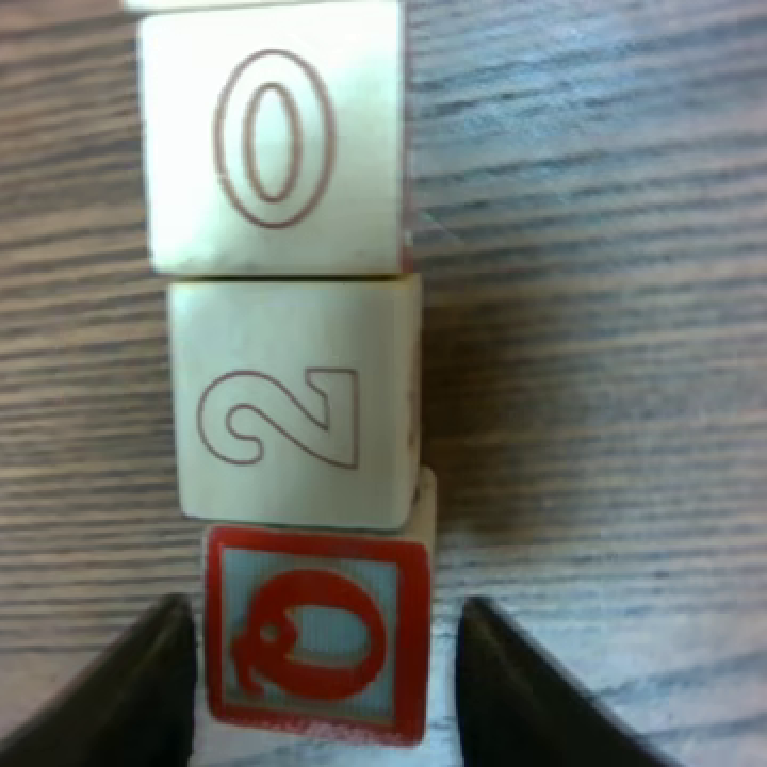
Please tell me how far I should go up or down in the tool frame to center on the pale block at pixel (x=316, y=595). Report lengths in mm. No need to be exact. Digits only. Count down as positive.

-10

